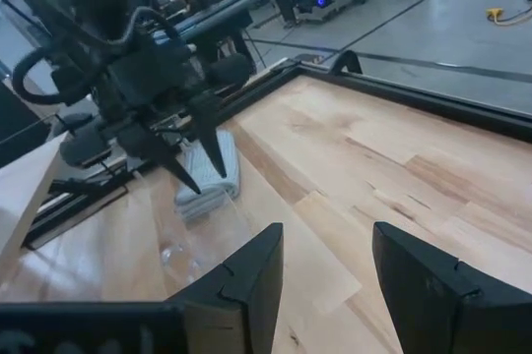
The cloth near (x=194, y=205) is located 383 millimeters from the end effector's fingertips.
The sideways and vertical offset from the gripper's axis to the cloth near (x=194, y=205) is 158 millimeters to the left and 140 millimeters down.
